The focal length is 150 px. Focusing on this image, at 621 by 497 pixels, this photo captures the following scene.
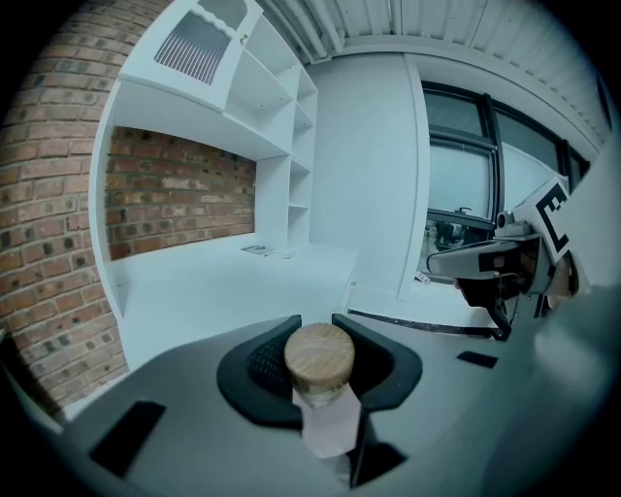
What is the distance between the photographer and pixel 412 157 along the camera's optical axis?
0.881 metres

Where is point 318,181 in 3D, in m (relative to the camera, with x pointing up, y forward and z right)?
(0.532, 1.115, 0.053)

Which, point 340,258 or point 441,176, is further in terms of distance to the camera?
point 441,176

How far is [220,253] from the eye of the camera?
2.090 feet

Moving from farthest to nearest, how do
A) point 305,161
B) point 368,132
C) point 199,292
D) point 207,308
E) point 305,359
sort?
point 368,132 > point 305,161 > point 199,292 > point 207,308 > point 305,359

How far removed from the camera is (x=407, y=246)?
1.033 meters

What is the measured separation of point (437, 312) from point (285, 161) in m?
1.682

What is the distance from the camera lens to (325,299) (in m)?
0.355

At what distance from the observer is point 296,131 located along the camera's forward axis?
0.852 m

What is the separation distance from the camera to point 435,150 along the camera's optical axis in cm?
101.1

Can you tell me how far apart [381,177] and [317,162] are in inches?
20.25

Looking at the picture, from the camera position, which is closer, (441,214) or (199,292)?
(199,292)

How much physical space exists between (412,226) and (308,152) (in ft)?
3.064

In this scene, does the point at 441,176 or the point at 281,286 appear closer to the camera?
the point at 281,286

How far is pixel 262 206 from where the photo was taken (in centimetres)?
76.1

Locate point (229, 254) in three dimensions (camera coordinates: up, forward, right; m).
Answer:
(-0.036, 0.636, -0.389)

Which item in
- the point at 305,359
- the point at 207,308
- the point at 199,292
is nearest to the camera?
the point at 305,359

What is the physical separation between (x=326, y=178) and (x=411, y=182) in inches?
26.08

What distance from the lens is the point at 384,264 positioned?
3.638 ft

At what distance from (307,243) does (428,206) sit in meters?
1.199

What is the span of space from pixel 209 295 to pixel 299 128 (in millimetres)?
1090

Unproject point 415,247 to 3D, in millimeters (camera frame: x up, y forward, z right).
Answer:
(1, 1008, 811)

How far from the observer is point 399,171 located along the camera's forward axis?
3.073ft
